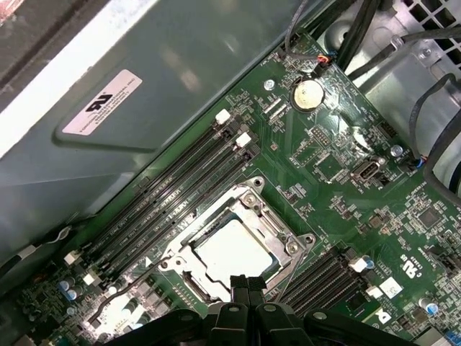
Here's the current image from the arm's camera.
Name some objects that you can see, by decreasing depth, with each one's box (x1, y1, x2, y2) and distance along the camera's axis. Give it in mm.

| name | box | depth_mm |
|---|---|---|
| black RAM slot | [91, 141, 224, 260] | 216 |
| black RAM slot | [85, 128, 216, 253] | 215 |
| black cable | [408, 74, 456, 160] | 208 |
| black RAM slot | [285, 266, 343, 306] | 206 |
| green motherboard | [17, 48, 461, 346] | 205 |
| black cable | [336, 0, 380, 71] | 204 |
| black cable | [449, 161, 461, 195] | 202 |
| black RAM slot | [323, 284, 363, 309] | 202 |
| black cable | [349, 27, 461, 80] | 201 |
| black cable | [88, 257, 170, 324] | 196 |
| black cable | [285, 0, 318, 60] | 166 |
| black cable | [423, 110, 461, 208] | 146 |

